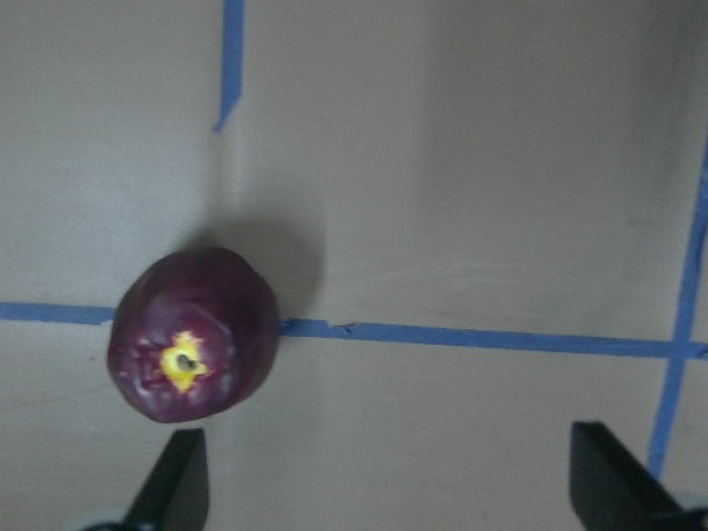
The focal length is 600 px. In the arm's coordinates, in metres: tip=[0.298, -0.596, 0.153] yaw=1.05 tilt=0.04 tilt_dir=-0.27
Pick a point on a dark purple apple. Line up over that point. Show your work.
Dark purple apple: pixel (197, 325)
Going straight down, the gripper lands at: (360, 288)
Offset right in the image ≈ -0.070 m
Offset up in the image ≈ 0.005 m (measured in the arm's xy plane; from this camera angle, the point appears below the landing spot)
Image right, in the arm's axes = (cos(yaw), sin(yaw)) = (cos(1.05), sin(1.05)) = (0.498, 0.867)
Image up, in the arm's axes = (-sin(yaw), cos(yaw)) = (-0.867, 0.498)
Move = offset right × image right + offset up × image up = -0.070 × (0.498, 0.867) + 0.005 × (-0.867, 0.498) = (-0.039, -0.058) m
New position = tip + move = (0.298, -0.596) + (-0.039, -0.058) = (0.259, -0.654) m
Length of the move = √((-0.039)² + (-0.058)²) = 0.070 m
Lined up to begin with (within 0.02 m)? 0.070 ≥ 0.02, so no
